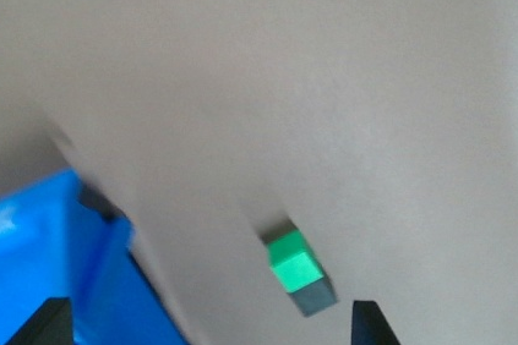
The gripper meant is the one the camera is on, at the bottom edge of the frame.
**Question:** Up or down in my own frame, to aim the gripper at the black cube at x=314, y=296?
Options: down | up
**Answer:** down

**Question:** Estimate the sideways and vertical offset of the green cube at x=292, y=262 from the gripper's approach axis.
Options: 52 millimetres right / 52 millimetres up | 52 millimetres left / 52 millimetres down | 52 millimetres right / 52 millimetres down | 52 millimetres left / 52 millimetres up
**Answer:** 52 millimetres right / 52 millimetres down

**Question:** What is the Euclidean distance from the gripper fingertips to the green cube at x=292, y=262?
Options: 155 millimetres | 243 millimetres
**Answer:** 243 millimetres

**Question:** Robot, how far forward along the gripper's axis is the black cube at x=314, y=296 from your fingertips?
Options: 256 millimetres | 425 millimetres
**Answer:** 256 millimetres

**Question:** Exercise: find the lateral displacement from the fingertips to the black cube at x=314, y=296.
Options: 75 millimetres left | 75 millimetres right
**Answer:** 75 millimetres right

